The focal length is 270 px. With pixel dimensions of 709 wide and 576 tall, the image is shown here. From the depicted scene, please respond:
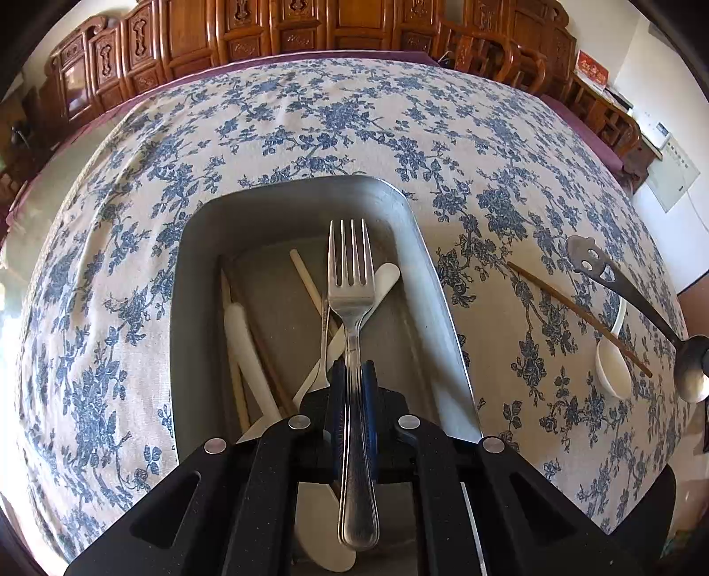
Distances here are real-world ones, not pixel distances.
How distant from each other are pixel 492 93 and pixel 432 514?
0.63m

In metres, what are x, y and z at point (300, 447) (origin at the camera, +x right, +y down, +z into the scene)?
(-0.016, 0.043, 0.072)

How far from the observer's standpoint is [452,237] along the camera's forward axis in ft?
0.64

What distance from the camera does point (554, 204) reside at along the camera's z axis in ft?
0.76

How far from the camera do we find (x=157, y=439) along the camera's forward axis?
12.1cm

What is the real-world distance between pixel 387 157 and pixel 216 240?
0.17 metres

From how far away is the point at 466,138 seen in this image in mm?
259

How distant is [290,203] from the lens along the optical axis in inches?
5.86

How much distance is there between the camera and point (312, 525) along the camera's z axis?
4.30 inches

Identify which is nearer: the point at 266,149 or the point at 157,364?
the point at 157,364

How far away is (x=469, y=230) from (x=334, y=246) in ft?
0.38

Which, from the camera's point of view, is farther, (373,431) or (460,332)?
(460,332)

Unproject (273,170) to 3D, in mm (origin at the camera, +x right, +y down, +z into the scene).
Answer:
(-72, -116, 215)

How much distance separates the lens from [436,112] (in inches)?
11.36

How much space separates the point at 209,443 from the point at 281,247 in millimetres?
135

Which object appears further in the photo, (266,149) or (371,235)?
(266,149)

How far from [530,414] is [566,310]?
0.316ft

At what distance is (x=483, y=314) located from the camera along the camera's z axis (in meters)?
0.17

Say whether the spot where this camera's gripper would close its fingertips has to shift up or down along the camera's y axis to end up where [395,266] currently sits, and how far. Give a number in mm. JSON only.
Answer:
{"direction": "up", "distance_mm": 56}

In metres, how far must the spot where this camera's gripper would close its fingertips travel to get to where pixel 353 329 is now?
0.02

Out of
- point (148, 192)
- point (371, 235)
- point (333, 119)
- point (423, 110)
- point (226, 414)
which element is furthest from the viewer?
point (423, 110)

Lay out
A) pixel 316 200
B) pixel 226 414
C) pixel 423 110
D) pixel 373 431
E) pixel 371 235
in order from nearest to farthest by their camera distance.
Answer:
pixel 373 431
pixel 226 414
pixel 316 200
pixel 371 235
pixel 423 110

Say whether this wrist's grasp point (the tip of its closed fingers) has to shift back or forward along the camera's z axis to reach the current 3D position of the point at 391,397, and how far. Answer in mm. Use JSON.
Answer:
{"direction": "back", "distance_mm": 37}

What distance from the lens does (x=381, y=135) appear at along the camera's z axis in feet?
0.79

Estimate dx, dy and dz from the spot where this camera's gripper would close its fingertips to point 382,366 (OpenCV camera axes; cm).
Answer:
(1.6, 0.2, 2.0)

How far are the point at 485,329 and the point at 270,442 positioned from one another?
149 millimetres

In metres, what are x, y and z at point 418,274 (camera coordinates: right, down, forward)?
(0.033, -0.014, 0.136)
